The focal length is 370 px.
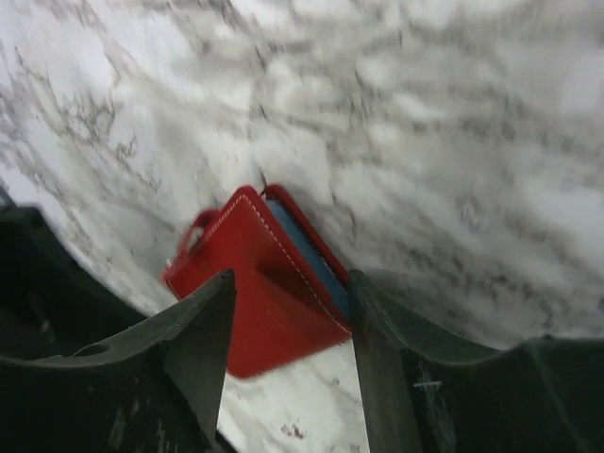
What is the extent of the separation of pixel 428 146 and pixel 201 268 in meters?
0.124

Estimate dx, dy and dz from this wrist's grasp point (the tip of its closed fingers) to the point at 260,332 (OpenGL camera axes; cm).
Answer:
(-1.5, -3.1, -3.0)

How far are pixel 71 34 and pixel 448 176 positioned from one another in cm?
25.0

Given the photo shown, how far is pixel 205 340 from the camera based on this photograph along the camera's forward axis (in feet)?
0.336

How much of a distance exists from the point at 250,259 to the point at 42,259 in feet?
0.403

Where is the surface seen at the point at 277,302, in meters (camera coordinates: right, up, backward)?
(-0.012, -0.032, -0.164)

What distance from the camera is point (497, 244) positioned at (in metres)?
0.115

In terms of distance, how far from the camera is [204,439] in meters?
0.100

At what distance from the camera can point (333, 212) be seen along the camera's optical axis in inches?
5.94

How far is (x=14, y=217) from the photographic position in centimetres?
18.9

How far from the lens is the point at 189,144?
0.195 metres

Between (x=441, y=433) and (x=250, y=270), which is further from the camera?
(x=250, y=270)

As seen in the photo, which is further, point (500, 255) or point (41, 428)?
point (500, 255)

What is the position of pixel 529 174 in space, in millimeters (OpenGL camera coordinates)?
(63, 15, -102)

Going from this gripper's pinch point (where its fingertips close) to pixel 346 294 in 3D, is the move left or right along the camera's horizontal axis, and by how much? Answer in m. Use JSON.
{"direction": "right", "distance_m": 0.023}

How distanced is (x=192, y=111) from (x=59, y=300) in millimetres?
134

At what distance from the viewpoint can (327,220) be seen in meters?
0.155

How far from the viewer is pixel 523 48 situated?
93 mm

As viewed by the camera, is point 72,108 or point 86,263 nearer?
point 72,108

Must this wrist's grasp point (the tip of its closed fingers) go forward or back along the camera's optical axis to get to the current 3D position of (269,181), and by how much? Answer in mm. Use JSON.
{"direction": "forward", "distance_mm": 19}

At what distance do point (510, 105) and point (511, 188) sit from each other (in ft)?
0.076

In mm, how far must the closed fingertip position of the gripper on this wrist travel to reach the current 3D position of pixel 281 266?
7

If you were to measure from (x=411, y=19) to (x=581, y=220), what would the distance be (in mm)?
74

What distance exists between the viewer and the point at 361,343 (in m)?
0.110

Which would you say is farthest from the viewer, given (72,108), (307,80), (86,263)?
(86,263)

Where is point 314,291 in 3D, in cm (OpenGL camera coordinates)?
(0.4, -2.5, -14.9)

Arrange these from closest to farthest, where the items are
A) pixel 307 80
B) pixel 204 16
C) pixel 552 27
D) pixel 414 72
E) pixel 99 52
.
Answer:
pixel 552 27
pixel 414 72
pixel 307 80
pixel 204 16
pixel 99 52
